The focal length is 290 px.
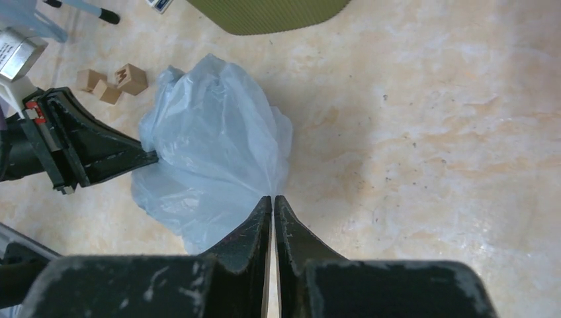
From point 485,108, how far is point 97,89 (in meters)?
0.504

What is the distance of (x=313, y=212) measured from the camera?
0.996 feet

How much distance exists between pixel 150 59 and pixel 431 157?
0.409m

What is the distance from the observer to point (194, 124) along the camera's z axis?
0.826ft

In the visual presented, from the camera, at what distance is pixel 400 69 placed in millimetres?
288

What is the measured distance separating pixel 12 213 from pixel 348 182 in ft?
2.029

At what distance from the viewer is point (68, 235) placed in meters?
0.457

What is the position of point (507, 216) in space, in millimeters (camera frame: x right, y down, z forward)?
(190, 47, 238)

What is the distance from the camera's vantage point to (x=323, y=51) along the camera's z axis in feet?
1.063

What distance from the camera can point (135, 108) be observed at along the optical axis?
1.422 feet

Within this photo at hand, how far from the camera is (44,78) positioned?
544 mm

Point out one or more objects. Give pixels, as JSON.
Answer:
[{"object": "bag", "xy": [212, 146]}]

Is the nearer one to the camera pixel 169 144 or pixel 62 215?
pixel 169 144

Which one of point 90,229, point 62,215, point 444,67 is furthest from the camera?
point 62,215

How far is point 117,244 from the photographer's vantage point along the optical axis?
0.411 metres

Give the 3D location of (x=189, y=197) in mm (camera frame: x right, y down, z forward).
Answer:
(-87, 34, 273)

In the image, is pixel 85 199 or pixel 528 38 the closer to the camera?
pixel 528 38

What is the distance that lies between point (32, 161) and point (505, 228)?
0.437 meters
